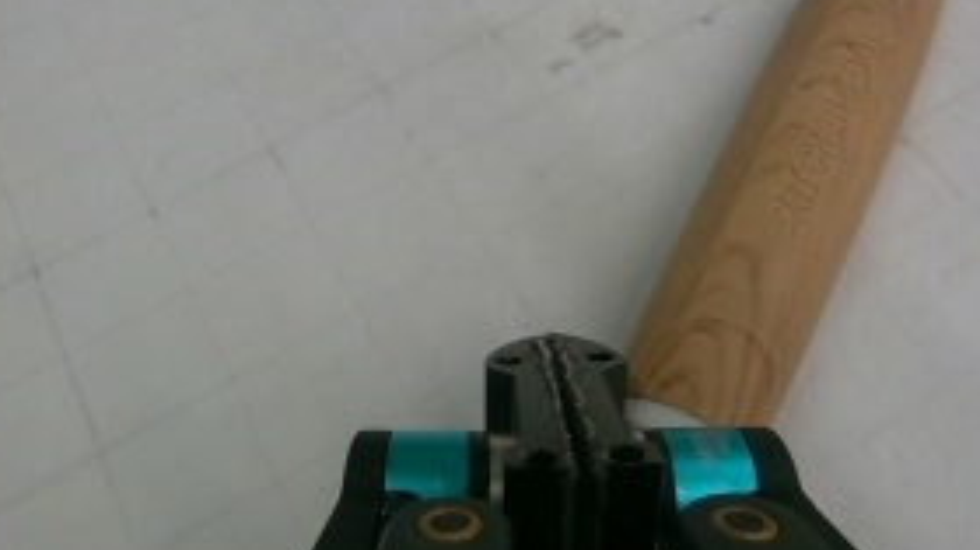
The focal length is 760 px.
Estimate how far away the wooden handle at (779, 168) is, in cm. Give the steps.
Physical size ≈ 2.4 cm
Opposite edges: (728, 146), (862, 205)
Size in the image = sqrt((862 - 728)^2 + (205 - 146)^2) = 146 px
Depth = focal length * physical size / size in the image = 760 * 2.4 / 146 = 12.5 cm
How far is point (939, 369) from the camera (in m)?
0.116
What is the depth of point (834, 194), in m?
0.121
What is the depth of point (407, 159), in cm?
14.1
